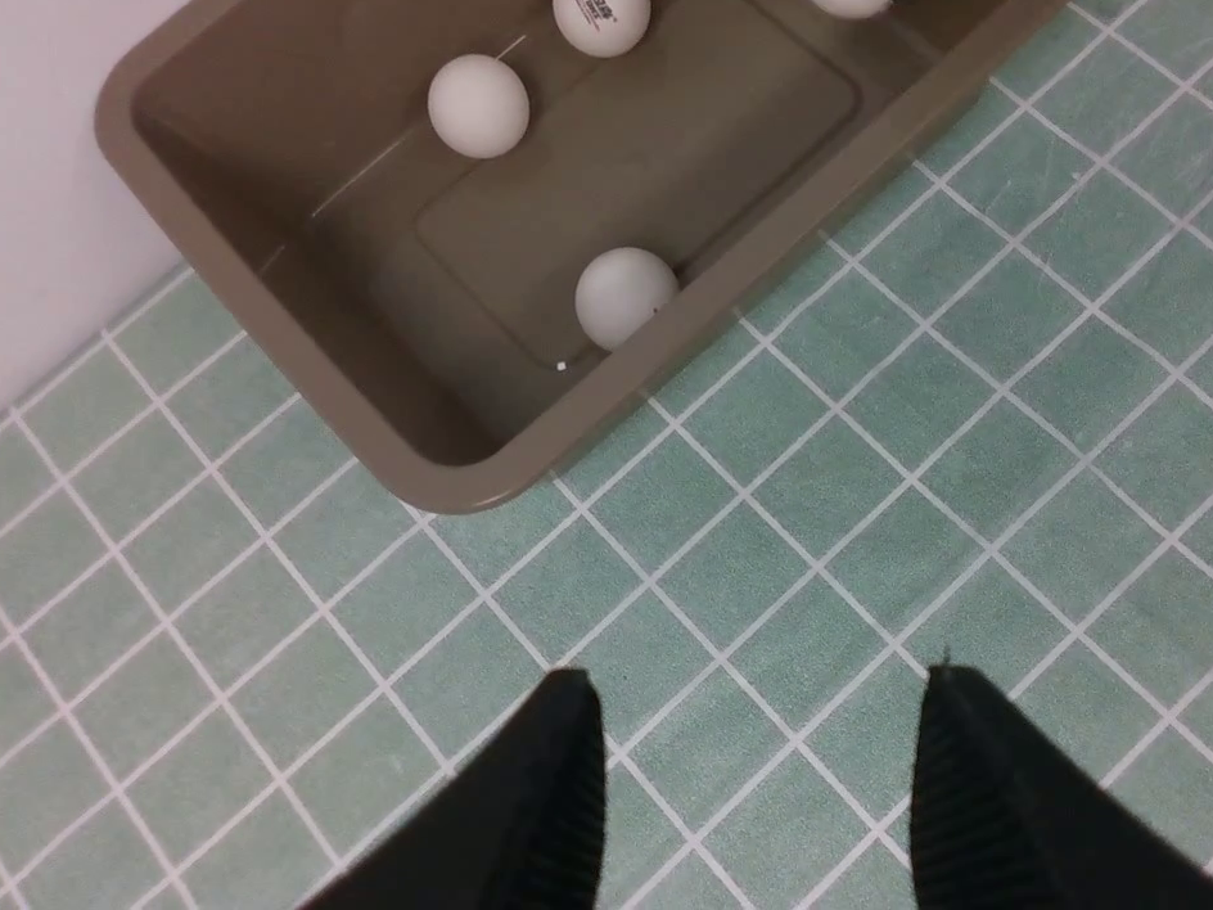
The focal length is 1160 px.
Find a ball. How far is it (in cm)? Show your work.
Position in the image: (477, 91)
Edge pixels: (478, 54), (478, 158)
Apparent span = 158 - 54 = 104 px
True span ≈ 3.9 cm
Depth = focal length * true span / apparent span = 1160 * 3.9 / 104 = 43.5 cm
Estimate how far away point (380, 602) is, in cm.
43.1
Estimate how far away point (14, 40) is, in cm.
38.5
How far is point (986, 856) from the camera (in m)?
0.091
